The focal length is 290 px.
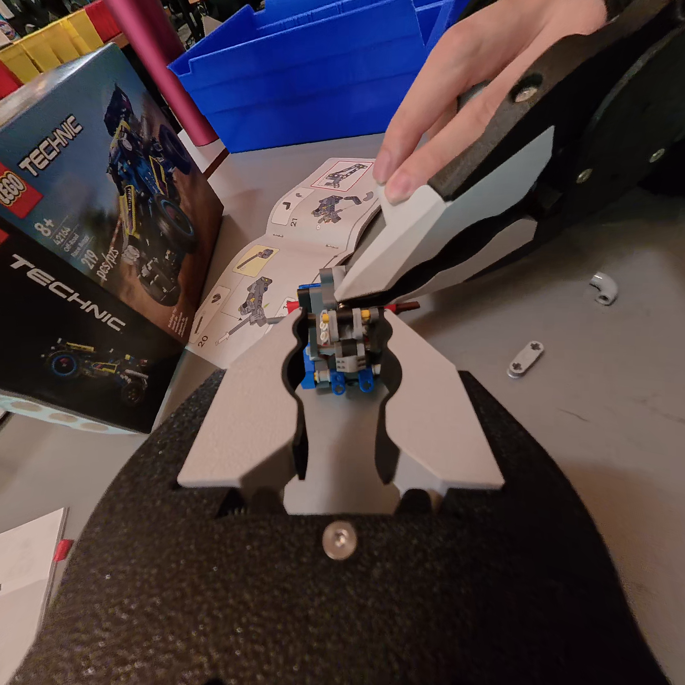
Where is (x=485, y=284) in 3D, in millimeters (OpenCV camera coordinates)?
(96, -39, 193)

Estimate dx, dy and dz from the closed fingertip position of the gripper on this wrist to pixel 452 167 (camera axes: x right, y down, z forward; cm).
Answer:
(4.1, -5.0, -4.7)

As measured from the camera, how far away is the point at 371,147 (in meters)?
0.325

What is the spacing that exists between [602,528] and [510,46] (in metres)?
0.196

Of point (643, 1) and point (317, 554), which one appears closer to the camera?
point (317, 554)

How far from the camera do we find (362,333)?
144 millimetres

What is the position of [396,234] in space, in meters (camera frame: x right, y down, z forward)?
(0.023, -0.045, 0.120)

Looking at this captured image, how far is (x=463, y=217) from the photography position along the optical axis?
117 millimetres

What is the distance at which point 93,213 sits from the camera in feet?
0.570

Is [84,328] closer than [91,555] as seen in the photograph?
No

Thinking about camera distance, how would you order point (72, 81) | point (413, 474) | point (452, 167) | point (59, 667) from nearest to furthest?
point (59, 667), point (413, 474), point (452, 167), point (72, 81)

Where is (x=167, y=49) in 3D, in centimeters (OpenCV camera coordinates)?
(-22.9, -38.3, 37.5)

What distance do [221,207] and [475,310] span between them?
291 millimetres

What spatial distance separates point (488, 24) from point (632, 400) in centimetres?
17.2

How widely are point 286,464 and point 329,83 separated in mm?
381

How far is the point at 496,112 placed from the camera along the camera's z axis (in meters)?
0.095

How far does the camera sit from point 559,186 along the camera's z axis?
12.6 cm

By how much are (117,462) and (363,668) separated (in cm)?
22.3

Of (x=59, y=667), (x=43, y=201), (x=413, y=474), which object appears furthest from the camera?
(x=43, y=201)

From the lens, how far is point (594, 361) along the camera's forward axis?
152 mm

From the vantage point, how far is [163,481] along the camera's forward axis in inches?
2.47

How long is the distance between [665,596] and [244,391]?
16.8cm

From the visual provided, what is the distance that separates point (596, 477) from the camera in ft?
0.418

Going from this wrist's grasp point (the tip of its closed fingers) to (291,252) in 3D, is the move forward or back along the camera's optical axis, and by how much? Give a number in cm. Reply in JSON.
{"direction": "forward", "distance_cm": 9.9}

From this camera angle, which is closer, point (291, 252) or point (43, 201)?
point (43, 201)

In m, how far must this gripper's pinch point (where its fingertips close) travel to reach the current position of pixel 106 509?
0.116

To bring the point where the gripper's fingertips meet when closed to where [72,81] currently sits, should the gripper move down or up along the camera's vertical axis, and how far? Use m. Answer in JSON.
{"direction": "up", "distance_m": 0.147}
